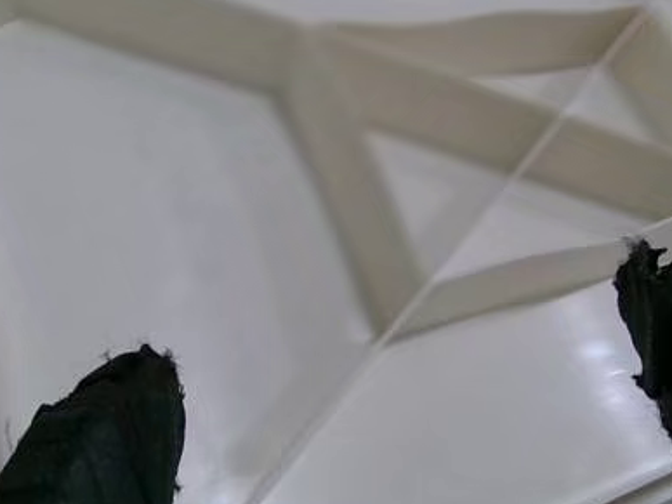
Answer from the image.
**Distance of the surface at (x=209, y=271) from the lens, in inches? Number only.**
7.5

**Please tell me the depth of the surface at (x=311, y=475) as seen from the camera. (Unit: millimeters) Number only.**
165

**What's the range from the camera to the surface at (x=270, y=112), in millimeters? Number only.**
222

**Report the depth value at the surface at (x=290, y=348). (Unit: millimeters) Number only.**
185

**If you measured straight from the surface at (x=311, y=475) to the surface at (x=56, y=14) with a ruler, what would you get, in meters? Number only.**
0.156

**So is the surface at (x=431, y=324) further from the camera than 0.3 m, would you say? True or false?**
false

